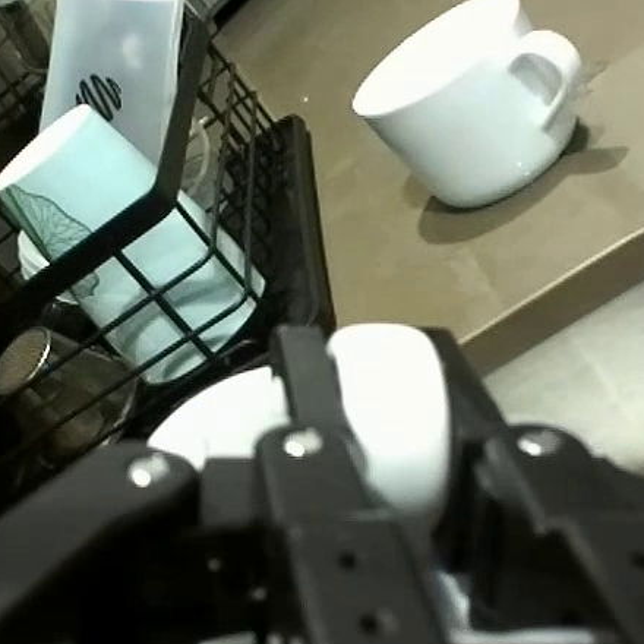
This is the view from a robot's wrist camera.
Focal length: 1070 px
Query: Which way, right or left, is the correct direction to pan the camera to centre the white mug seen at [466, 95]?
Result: Right
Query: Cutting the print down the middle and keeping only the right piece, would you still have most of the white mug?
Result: Yes
